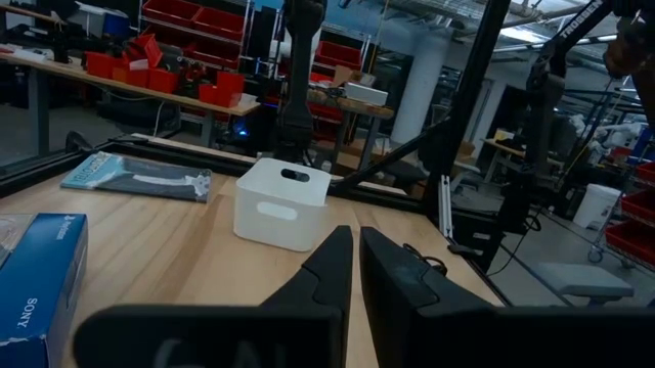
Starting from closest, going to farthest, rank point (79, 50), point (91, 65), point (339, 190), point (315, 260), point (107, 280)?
point (315, 260) → point (107, 280) → point (339, 190) → point (91, 65) → point (79, 50)

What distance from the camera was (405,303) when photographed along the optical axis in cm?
6.4

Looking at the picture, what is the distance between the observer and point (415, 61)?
502.4cm

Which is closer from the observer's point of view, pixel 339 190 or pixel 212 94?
pixel 339 190

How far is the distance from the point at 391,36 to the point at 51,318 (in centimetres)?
542.5

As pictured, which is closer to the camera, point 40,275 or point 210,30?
point 40,275

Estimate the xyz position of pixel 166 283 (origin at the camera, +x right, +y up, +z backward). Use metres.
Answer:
(-0.182, -0.108, -0.366)

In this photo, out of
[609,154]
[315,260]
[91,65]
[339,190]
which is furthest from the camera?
[609,154]

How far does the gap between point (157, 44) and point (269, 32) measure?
173.3cm

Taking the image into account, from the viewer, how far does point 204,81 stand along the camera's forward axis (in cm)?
211.7

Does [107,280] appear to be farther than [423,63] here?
No

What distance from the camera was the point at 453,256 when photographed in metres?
0.635

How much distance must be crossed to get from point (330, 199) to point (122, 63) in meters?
1.979

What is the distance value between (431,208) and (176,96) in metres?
1.819

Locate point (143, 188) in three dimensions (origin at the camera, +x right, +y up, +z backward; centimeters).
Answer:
(-31.8, -0.3, -56.4)

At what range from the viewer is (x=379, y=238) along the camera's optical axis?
0.309 feet

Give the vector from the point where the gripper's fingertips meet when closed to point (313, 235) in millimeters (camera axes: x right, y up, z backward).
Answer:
(-35, -57, -408)

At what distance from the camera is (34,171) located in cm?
50.5

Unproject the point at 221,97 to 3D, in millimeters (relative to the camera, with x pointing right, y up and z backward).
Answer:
(-673, 555, -2054)

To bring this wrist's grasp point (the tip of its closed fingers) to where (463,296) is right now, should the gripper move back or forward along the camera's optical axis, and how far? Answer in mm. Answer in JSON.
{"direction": "back", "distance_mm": 47}

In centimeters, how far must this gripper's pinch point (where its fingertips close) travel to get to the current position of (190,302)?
30.5

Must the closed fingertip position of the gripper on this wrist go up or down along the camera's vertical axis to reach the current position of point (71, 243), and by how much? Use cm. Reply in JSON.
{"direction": "down", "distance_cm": 3.1}

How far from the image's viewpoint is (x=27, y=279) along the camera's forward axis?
9.43 inches

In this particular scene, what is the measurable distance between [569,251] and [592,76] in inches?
116.13

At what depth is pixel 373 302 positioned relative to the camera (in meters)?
0.088

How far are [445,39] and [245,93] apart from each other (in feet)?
11.654

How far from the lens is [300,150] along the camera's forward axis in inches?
29.31
